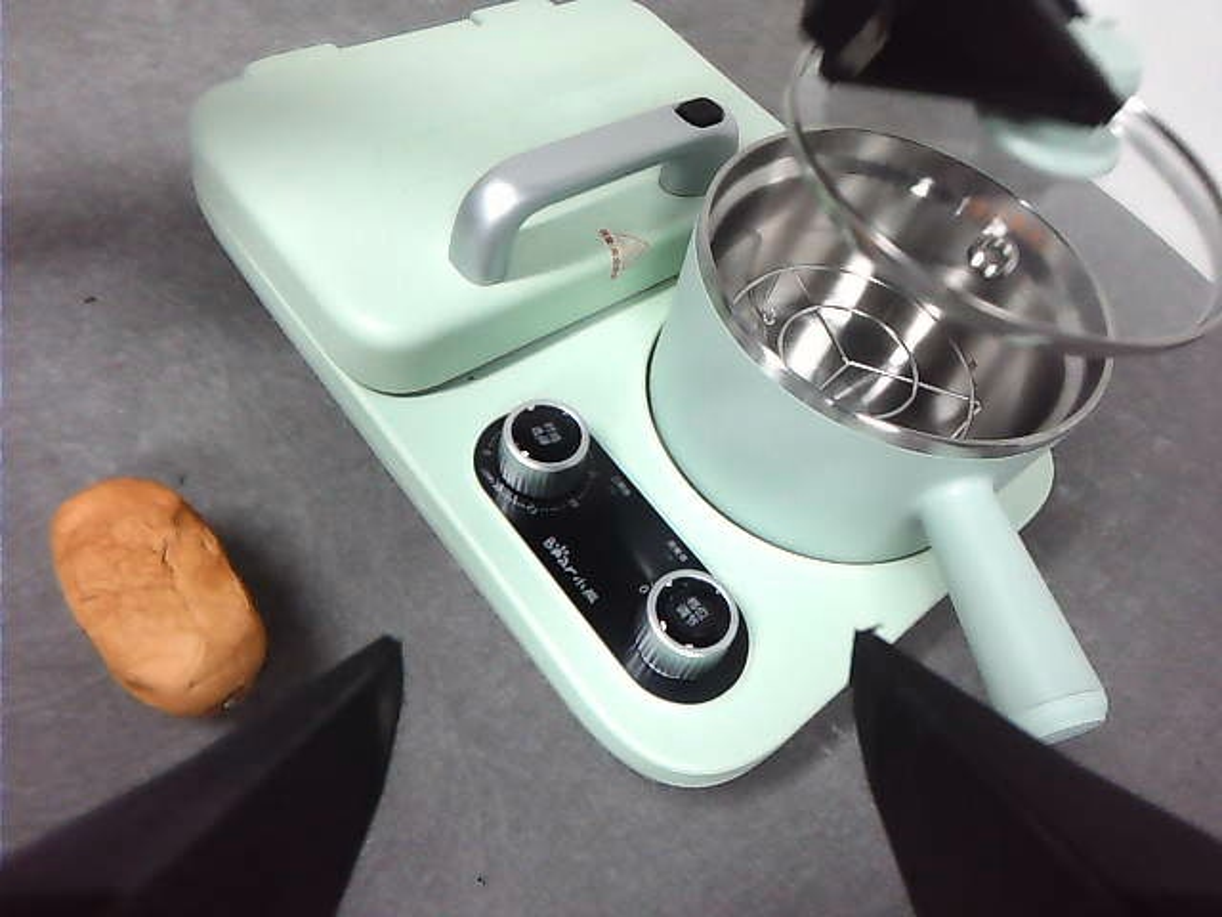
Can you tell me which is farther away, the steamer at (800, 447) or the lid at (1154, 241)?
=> lid
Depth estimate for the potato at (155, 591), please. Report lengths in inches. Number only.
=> 11.4
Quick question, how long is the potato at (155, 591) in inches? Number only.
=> 3.6
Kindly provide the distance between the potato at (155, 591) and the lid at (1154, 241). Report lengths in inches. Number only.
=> 26.0
